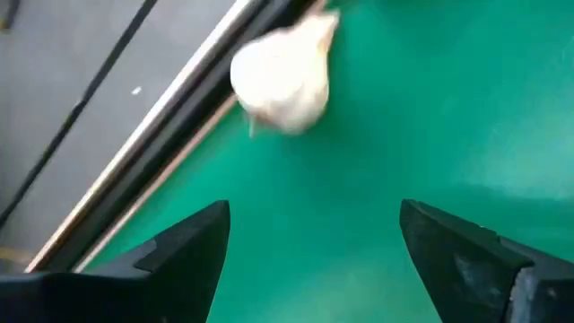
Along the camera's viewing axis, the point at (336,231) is 0.154m out.
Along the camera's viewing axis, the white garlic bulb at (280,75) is 0.128m out.
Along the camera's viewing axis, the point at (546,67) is 0.117m out.
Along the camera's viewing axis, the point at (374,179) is 0.146m out.
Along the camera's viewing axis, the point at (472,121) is 0.128m out.
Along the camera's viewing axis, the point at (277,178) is 0.170m out.
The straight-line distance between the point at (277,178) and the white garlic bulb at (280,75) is 0.064m.
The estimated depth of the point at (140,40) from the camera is 1.310m.
